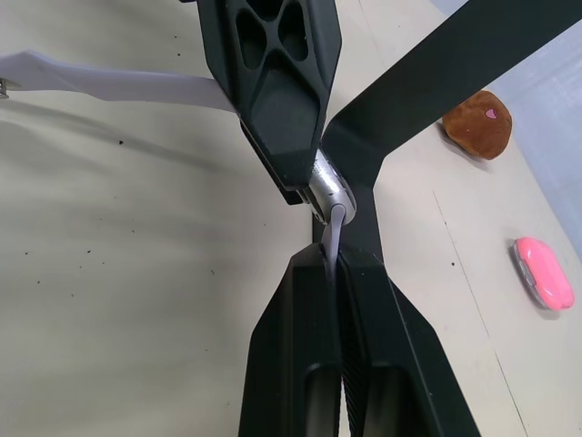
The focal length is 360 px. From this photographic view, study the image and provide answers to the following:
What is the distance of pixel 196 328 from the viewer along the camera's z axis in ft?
0.427

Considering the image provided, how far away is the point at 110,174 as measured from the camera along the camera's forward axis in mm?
136

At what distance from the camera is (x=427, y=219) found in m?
0.283

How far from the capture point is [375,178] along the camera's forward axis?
0.796 feet

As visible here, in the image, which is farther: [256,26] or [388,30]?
[388,30]

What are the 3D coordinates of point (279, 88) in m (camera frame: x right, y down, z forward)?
(-0.002, -0.026, 0.073)

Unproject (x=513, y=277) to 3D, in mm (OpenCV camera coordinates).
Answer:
(214, 59, 342)

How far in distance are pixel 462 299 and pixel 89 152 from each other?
252mm

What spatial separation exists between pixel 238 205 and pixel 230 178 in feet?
0.047

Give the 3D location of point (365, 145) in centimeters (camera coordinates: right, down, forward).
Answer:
(4.7, -4.5, 22.8)

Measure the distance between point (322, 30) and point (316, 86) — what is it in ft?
0.038

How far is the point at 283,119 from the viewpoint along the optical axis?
0.074 meters

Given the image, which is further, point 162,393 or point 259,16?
point 162,393

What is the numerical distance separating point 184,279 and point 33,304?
0.047 meters

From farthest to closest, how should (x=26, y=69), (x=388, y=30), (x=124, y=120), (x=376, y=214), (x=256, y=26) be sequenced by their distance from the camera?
(x=388, y=30)
(x=376, y=214)
(x=124, y=120)
(x=26, y=69)
(x=256, y=26)

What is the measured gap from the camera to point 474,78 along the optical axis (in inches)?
7.15

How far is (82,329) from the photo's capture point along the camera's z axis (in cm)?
10.8

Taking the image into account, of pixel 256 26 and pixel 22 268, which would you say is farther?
pixel 22 268

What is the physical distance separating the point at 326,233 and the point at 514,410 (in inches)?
9.29

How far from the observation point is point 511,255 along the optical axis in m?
0.366

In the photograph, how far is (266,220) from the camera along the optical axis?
17.6cm

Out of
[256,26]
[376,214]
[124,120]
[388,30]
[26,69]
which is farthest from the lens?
[388,30]

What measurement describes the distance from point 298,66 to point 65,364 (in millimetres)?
103
